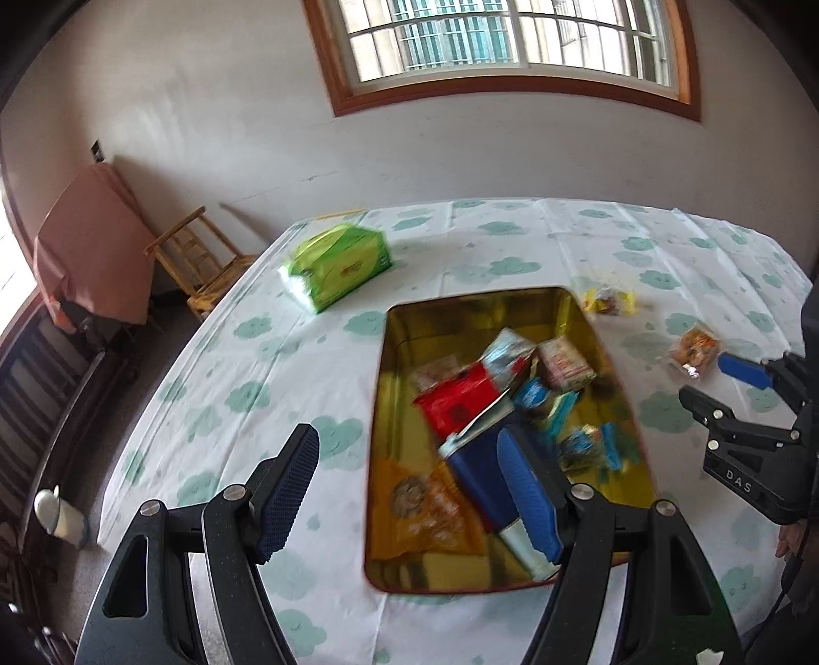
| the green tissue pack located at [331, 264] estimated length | 145 millimeters |
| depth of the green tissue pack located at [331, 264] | 379 millimeters |
